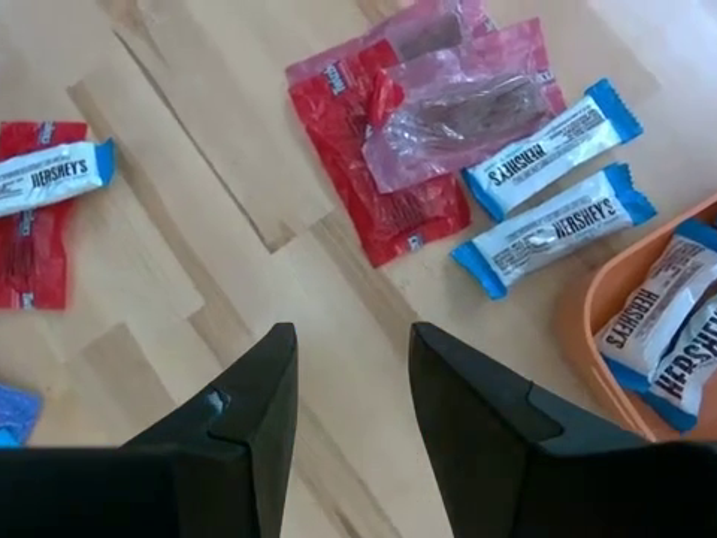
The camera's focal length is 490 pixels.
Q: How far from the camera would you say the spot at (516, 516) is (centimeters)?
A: I'd estimate 7 centimeters.
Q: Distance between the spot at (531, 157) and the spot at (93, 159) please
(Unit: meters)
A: It's about 0.23 meters.
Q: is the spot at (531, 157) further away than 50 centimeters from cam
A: no
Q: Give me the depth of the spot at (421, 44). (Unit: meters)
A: The spot at (421, 44) sits about 0.26 meters away.
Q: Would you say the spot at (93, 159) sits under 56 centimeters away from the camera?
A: yes
